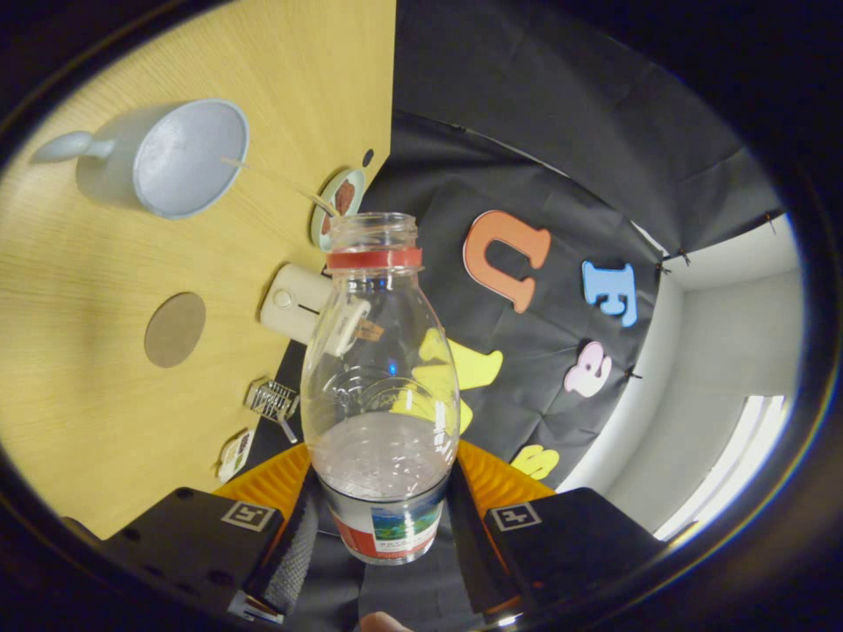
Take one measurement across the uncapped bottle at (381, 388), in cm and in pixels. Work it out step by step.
Physical span ≈ 5.6 cm
Edges: (300, 397), (456, 381)
Span in pixels = √((456 − 300)² + (397 − 381)²) = 157 px
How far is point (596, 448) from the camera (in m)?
1.10
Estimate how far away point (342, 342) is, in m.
0.09
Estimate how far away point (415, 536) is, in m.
0.10
